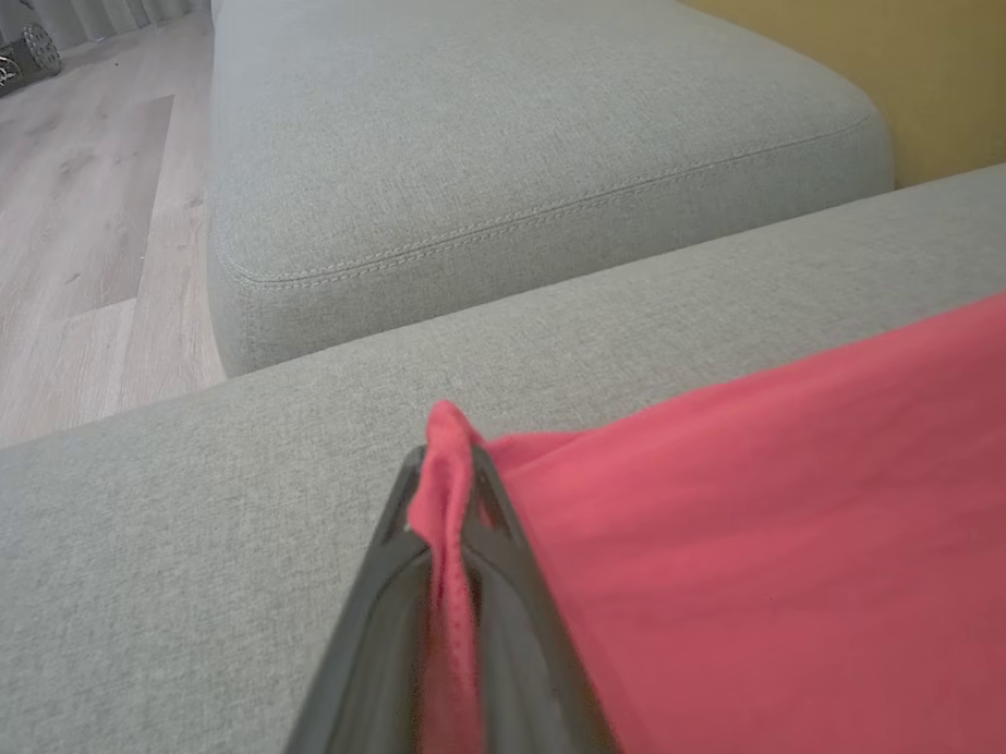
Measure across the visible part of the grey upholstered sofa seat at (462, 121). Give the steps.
Real size ~ 50.3 cm
Edges: (209, 193), (761, 37)
Apparent size = sqrt((761 - 209)**2 + (193 - 37)**2) = 574 px
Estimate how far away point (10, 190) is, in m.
1.422
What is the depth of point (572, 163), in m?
0.364
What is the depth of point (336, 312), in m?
0.351
